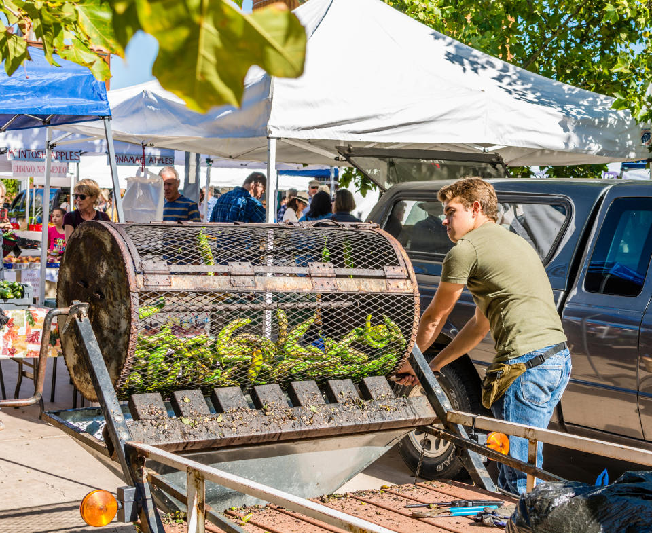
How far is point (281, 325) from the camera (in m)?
3.25
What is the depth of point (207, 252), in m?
3.23
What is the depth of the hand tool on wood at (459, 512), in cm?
288.9
